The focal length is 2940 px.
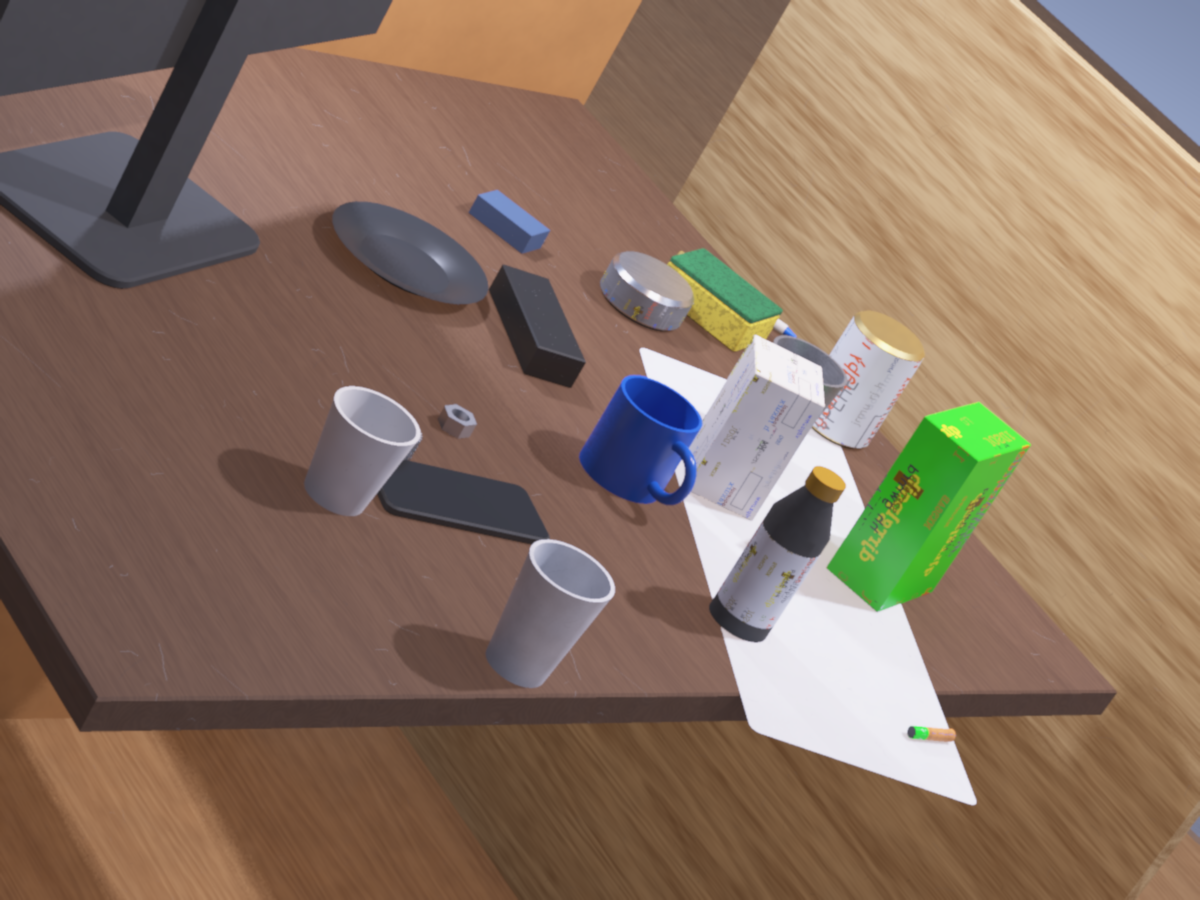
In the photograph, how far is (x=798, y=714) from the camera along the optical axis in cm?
225.1

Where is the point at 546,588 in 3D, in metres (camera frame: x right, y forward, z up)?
(-0.037, 2.044, -0.096)

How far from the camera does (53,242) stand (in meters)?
2.279

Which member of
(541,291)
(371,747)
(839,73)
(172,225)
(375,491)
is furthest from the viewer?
(371,747)

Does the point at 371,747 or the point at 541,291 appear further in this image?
the point at 371,747

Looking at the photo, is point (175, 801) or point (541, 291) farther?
point (175, 801)

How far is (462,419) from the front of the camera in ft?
7.754

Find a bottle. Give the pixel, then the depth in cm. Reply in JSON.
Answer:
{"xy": [778, 558], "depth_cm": 227.0}

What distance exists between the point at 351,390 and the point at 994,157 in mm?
1044

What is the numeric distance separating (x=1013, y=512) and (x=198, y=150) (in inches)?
39.00

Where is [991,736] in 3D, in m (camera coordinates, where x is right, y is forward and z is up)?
(0.393, 2.955, -0.288)

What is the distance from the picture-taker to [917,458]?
7.930 feet

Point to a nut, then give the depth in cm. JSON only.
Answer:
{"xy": [457, 421], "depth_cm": 234.2}

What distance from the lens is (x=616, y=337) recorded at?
2.655 meters

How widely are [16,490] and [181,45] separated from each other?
461mm

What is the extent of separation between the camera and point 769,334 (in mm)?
2833

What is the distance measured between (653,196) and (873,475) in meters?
0.453

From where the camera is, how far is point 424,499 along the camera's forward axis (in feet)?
7.298

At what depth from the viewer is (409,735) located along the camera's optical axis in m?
3.610
